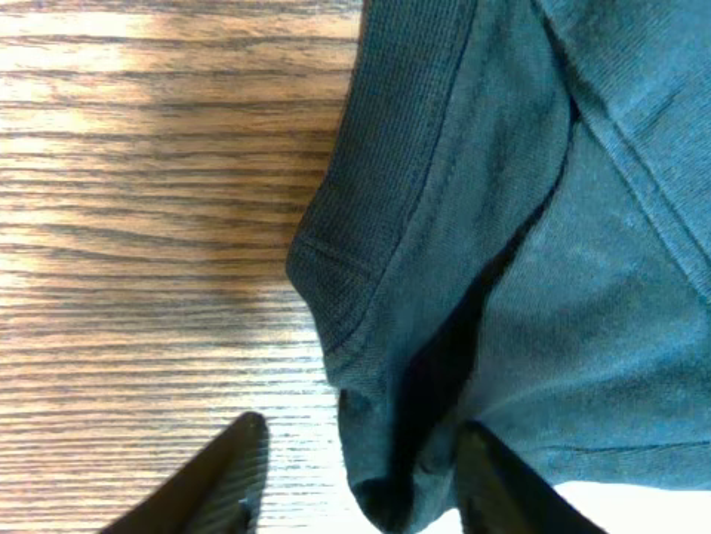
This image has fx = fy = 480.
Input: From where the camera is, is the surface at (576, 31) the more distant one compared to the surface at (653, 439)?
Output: No.
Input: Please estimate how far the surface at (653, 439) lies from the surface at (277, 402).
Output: 94 millimeters.
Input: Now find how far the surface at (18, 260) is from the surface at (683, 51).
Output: 141 millimeters.
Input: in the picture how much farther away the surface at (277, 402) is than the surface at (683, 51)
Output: 31 millimeters.
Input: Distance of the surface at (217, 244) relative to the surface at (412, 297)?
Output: 43 millimeters.
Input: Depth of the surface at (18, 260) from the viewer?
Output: 105 millimeters.
